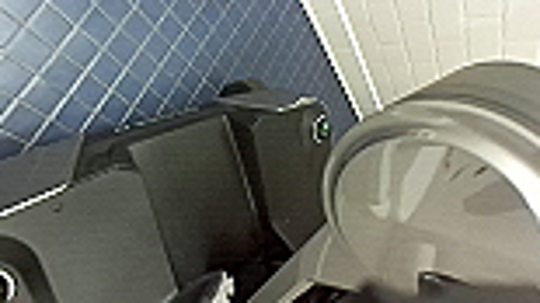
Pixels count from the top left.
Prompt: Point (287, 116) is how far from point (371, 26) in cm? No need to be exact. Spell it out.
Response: fifty-three centimetres

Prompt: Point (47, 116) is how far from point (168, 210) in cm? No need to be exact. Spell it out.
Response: twenty-eight centimetres

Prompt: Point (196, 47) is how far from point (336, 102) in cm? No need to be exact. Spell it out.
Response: sixty-three centimetres

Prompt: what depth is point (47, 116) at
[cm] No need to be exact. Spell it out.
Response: fifty-one centimetres

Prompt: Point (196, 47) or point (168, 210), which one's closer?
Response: point (168, 210)

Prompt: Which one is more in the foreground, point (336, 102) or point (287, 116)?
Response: point (287, 116)

